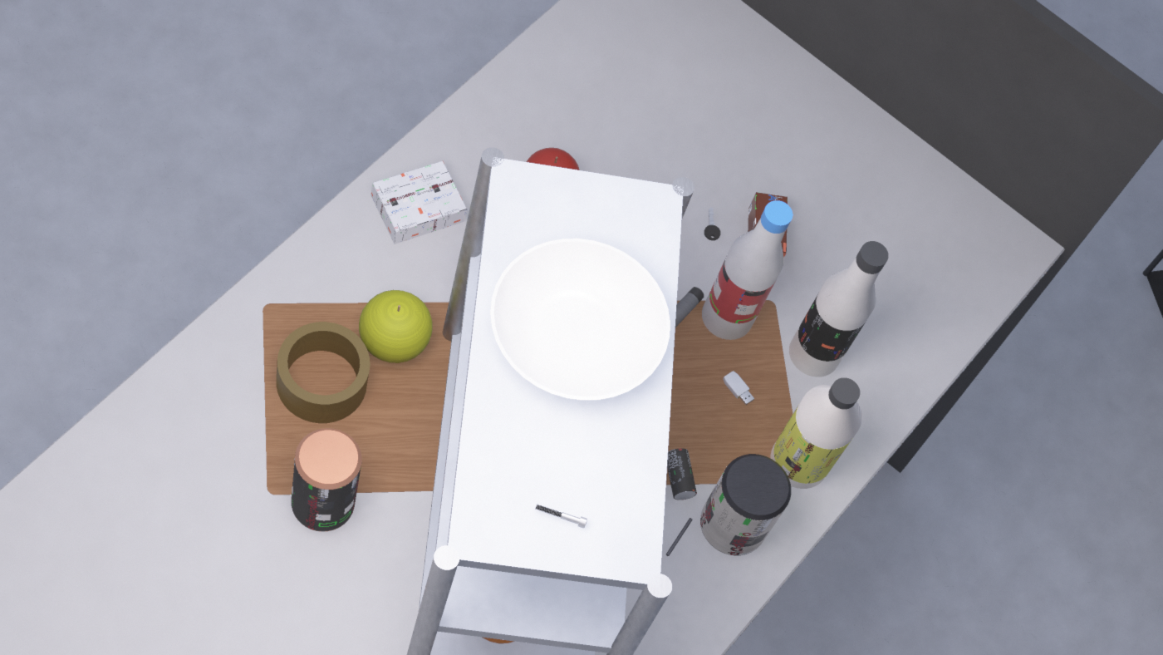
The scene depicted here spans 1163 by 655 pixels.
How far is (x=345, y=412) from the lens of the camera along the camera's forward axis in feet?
6.752

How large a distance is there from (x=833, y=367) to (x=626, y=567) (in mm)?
602

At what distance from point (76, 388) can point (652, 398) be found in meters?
1.289

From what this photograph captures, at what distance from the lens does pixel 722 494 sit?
199.0 centimetres

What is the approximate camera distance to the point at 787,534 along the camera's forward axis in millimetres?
2094

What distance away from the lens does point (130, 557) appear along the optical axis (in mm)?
1962

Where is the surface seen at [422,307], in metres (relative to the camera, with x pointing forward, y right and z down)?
(2.076, -0.171, -0.022)

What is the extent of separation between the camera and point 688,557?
2.063 m

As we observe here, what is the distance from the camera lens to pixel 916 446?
283.4 centimetres

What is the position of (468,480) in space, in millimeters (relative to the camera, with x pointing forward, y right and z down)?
(1667, -98, 131)

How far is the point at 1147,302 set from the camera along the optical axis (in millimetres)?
3131

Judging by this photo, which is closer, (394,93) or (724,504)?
(724,504)

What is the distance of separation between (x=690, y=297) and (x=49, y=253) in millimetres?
1122

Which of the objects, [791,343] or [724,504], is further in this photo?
[791,343]

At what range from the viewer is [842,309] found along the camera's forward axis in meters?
2.062

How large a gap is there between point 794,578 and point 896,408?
0.675 m

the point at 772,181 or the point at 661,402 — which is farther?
the point at 772,181
